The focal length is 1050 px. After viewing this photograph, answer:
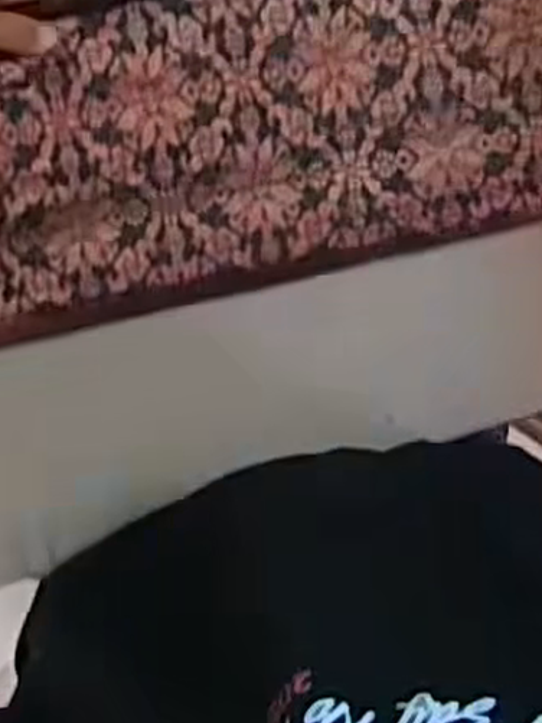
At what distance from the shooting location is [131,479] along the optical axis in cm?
63.3

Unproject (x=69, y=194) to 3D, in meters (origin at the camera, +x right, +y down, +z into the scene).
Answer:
(-0.111, -0.092, 0.571)

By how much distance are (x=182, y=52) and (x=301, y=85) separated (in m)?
0.067

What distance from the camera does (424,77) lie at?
0.563 metres

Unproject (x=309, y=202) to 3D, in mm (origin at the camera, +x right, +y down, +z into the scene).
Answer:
(20, -86, 566)

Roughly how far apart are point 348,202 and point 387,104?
57 millimetres

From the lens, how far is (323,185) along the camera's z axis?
56.5cm

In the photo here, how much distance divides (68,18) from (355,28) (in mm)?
153

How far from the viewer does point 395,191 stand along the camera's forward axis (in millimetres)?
565

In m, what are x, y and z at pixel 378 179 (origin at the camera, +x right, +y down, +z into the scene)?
(0.058, -0.098, 0.565)

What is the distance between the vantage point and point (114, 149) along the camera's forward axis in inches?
22.28

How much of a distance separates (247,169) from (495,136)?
0.440 feet

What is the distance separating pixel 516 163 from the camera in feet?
1.851

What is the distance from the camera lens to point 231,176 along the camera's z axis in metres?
0.566

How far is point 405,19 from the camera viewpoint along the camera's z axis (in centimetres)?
55.8

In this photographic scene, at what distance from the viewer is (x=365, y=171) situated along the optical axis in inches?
22.26

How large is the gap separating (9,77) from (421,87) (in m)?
0.221

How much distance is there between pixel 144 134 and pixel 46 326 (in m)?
0.118
